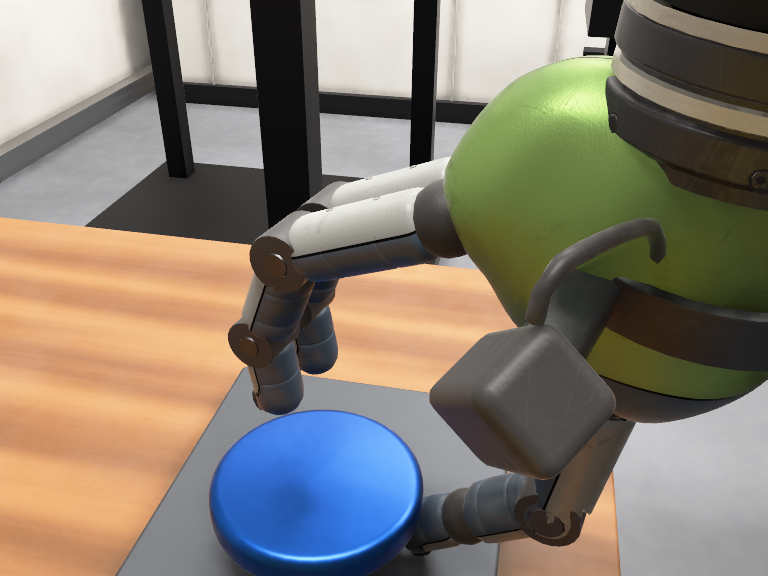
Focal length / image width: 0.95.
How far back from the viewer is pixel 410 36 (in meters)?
2.756

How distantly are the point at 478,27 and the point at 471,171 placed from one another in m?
2.714

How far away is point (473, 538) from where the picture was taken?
23.6 centimetres

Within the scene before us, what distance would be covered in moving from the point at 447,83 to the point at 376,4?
39.2 centimetres

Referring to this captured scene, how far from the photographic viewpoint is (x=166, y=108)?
2.141 metres

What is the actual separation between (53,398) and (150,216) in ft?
5.768

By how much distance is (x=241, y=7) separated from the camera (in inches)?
111.53

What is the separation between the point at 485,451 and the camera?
0.387 feet

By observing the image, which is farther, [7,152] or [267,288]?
[7,152]

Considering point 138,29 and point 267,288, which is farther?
point 138,29

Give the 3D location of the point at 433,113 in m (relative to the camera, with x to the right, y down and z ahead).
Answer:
(0.135, -0.475, 1.998)

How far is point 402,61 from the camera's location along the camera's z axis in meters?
2.810

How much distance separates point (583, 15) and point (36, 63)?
1.914 metres

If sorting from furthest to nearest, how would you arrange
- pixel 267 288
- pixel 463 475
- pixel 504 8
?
pixel 504 8 → pixel 463 475 → pixel 267 288

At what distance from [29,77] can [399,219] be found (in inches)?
106.96

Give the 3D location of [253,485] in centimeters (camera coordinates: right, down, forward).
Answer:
(-4.4, 6.7, 24.9)

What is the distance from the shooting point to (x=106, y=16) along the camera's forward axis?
2.901m

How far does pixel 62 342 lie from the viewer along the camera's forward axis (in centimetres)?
39.1

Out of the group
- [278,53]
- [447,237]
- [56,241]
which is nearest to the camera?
[447,237]

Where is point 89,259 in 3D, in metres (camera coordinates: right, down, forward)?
(-0.188, -0.018, 0.468)

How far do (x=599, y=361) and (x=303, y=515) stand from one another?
0.121m

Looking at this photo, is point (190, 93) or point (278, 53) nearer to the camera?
point (278, 53)

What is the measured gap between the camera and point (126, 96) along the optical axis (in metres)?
2.998
